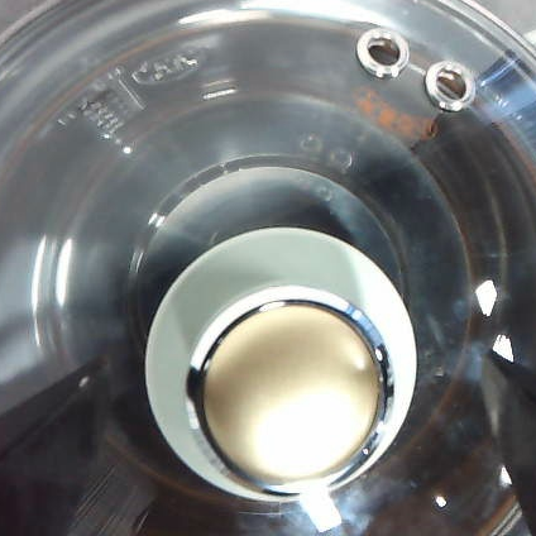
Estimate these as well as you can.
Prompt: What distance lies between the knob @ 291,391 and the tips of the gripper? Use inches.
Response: 0.2

